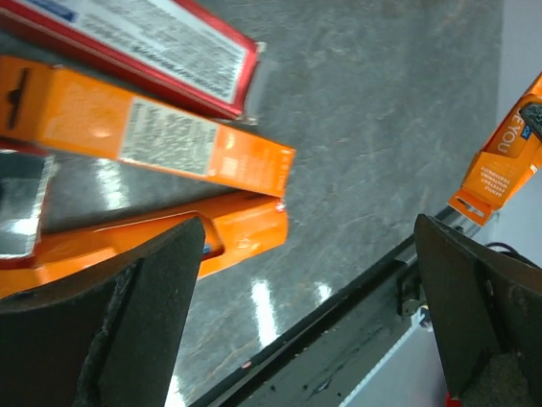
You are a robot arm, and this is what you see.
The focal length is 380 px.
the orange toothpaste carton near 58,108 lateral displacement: Left by 0.115 m
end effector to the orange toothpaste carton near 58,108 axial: 0.053 m
